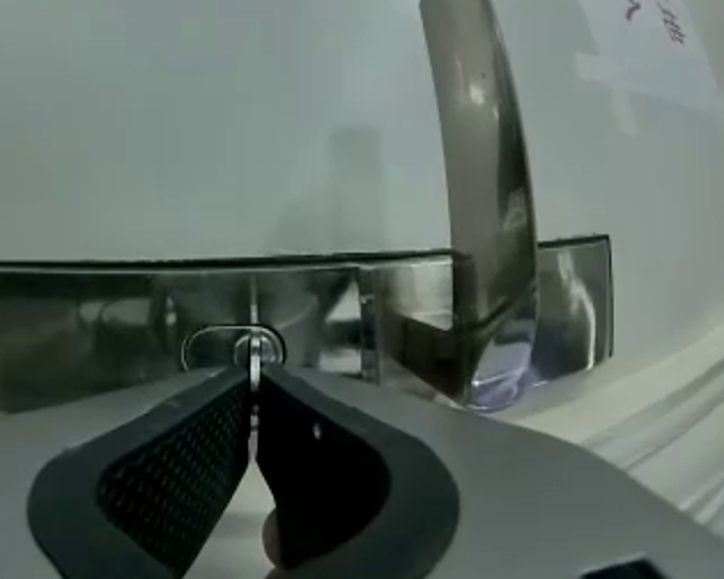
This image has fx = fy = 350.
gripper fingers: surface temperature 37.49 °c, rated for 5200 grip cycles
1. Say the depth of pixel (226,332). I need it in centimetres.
13.0 centimetres.
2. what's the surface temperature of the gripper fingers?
37.49 °c
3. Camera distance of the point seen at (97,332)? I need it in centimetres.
11.5 centimetres.
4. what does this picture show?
a gripper with dark fingers is holding a thin metal piece, likely a key, at a lock on a shiny metal strip with a handle.
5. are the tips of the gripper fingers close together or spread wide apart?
the tips are close together.
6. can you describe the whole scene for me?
a dark two-fingered gripper reaches in from the bottom and pinches a thin metal piece at an oval lock. the lock sits on a shiny metal strip across a pale, smooth surface, with a curved metal handle to its right. a bit of paper with reddish and dark marks is at the top right.
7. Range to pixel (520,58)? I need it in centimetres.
17.6 centimetres.
